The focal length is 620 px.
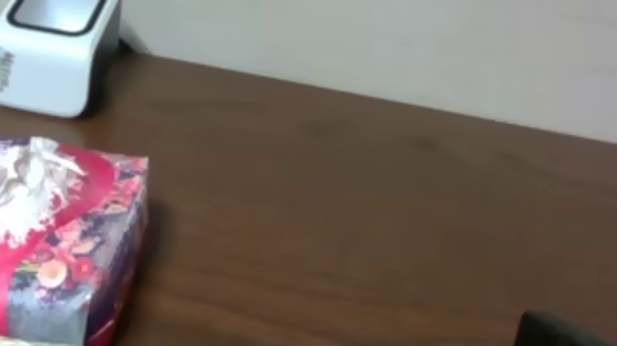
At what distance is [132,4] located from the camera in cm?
57.5

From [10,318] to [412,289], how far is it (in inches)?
9.21

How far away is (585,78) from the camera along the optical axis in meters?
0.60

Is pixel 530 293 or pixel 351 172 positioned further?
pixel 351 172

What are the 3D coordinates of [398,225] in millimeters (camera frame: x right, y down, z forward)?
(59, 35, 444)

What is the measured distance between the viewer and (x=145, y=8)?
0.58 m

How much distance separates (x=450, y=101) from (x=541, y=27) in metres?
0.10

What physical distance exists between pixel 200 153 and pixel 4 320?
0.788 feet

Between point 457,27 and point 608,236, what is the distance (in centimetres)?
21.1

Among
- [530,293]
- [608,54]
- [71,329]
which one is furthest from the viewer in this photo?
[608,54]

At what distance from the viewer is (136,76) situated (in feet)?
1.83

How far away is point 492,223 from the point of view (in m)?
0.47

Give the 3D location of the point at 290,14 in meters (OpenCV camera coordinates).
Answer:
(-0.018, -0.147, 0.576)

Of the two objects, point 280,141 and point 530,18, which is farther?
point 530,18

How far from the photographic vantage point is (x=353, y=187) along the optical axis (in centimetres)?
47.3

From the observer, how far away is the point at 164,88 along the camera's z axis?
548 millimetres

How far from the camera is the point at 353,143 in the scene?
532 mm

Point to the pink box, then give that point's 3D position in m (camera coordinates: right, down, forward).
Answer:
(2, 255), at (-0.133, 0.037, 0.251)
